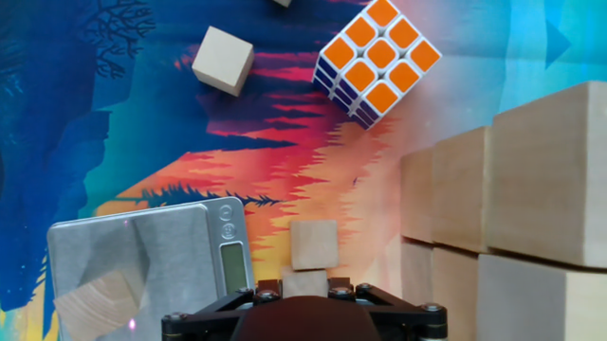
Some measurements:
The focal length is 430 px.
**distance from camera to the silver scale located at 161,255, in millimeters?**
283

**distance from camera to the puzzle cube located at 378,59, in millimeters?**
262

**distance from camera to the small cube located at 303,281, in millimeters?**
271

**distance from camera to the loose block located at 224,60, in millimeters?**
279

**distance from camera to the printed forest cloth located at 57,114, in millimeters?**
295

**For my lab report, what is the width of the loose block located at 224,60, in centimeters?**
3.4

